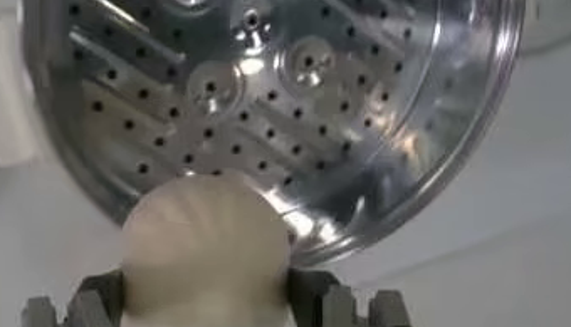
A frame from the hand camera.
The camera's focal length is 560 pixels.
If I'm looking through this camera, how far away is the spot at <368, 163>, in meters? 0.417 meters
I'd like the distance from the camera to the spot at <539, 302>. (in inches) 23.1 inches
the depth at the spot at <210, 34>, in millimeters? 368 millimeters
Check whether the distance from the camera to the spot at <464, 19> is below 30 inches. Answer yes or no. yes
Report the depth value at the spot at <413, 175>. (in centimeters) 38.3 centimeters
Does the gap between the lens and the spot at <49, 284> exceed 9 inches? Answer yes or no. yes
